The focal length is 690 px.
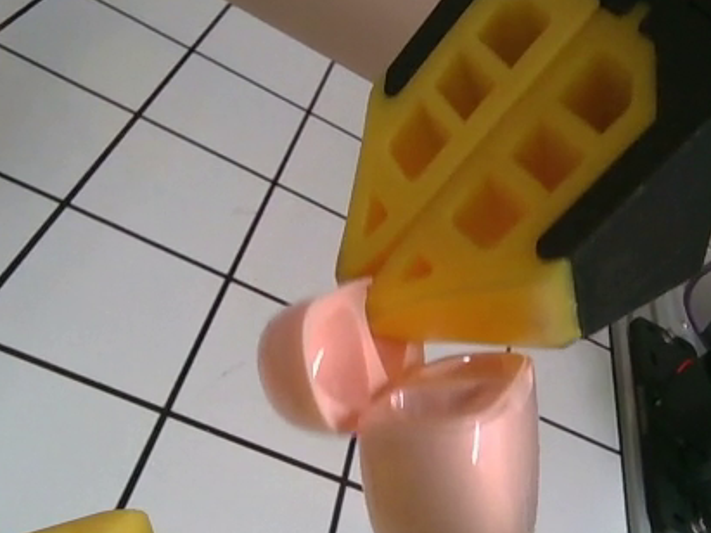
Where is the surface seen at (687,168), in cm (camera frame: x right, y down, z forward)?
(4.8, -1.4, 9.5)

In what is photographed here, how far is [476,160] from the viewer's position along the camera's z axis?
0.109 metres

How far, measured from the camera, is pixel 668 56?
0.093m

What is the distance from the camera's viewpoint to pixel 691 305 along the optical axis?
0.654 metres

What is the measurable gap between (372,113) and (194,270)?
1.022 ft

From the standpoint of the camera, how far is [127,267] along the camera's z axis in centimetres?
39.9

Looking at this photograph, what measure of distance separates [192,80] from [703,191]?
0.479 metres

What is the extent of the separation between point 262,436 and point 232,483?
31 mm

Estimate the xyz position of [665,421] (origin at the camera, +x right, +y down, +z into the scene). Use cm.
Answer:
(23.4, 11.7, 49.1)

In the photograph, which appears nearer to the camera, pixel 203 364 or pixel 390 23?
pixel 203 364

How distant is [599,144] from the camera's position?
0.097 metres

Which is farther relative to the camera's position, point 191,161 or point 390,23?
point 390,23

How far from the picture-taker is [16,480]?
305 mm

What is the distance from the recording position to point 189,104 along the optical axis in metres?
0.510

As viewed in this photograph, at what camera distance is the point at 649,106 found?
9.3 centimetres

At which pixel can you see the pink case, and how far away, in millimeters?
(448,485), 83 millimeters

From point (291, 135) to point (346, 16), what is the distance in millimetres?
204

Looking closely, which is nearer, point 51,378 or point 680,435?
point 51,378
